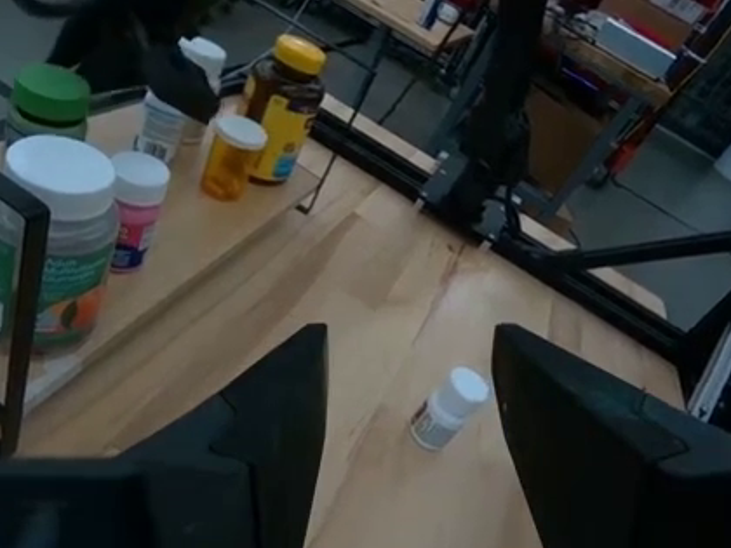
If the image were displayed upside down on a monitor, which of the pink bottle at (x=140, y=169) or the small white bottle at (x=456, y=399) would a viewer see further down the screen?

the pink bottle

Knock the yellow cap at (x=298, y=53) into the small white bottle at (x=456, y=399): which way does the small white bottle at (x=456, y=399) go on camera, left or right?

right

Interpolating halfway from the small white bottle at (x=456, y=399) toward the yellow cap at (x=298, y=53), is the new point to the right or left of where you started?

left

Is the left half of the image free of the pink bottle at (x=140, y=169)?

no

